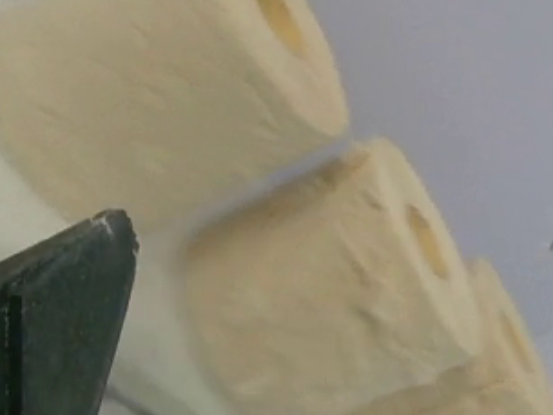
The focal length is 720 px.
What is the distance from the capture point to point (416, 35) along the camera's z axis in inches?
17.68

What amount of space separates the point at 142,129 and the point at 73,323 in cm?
14.8

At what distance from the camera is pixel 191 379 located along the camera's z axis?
319 mm

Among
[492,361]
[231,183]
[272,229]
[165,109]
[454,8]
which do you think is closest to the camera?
[165,109]

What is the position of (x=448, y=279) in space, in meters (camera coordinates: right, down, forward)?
(0.082, 0.035, 0.337)

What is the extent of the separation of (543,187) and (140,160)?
14.66 inches

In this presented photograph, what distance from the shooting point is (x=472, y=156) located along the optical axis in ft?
1.69

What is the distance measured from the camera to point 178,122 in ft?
0.85

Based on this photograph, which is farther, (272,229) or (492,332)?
(492,332)

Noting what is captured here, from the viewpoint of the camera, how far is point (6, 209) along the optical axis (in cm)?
27.2

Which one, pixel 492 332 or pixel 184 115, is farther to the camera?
pixel 492 332

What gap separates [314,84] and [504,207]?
0.32 meters

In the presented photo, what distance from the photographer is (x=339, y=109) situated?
11.78 inches

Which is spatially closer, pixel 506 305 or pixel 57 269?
pixel 57 269

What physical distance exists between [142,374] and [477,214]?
34.1cm

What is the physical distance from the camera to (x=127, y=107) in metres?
0.26

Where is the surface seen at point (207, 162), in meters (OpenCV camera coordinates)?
(-0.025, -0.017, 0.274)

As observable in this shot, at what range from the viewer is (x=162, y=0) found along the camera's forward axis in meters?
0.24

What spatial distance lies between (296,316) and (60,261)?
0.646 feet

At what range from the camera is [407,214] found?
1.090 ft

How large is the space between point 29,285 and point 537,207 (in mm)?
509

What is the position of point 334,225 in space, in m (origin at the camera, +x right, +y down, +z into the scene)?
(0.025, 0.007, 0.301)

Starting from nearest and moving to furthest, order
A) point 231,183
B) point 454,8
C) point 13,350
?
point 13,350
point 231,183
point 454,8
